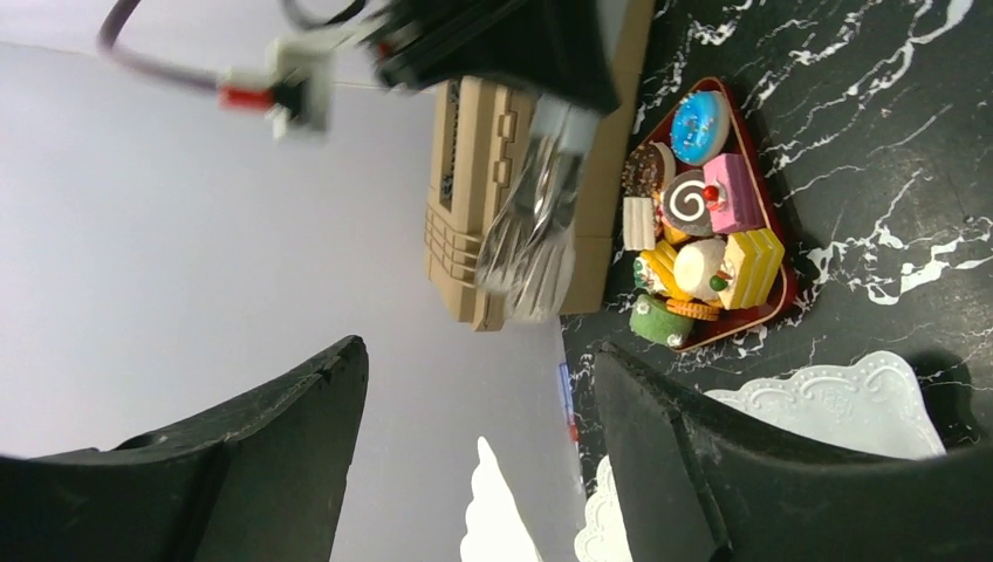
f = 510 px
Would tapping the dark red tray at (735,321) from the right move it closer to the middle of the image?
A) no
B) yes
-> B)
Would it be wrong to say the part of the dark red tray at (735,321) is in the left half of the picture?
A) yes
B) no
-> A)
